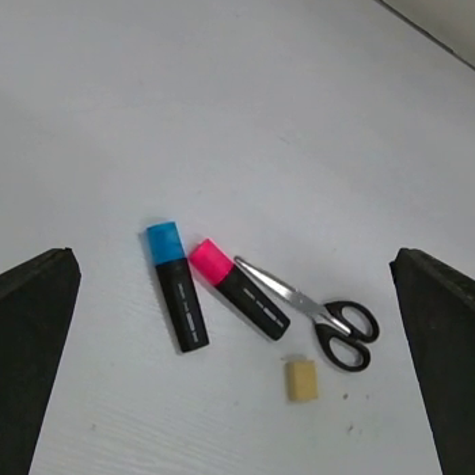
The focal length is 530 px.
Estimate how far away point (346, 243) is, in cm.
53.1
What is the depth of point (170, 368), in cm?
41.2
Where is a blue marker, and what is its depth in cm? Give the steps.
Location: (163, 238)
Opposite edges: (159, 223), (195, 347)
Size in the image = sqrt((195 - 159)^2 + (347 - 223)^2) = 129 px
True size: about 10.2 cm
Depth = focal length * true size / size in the image = 530 * 10.2 / 129 = 41.9 cm
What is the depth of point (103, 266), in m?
0.41
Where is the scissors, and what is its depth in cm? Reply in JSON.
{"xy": [331, 326], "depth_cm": 48.5}
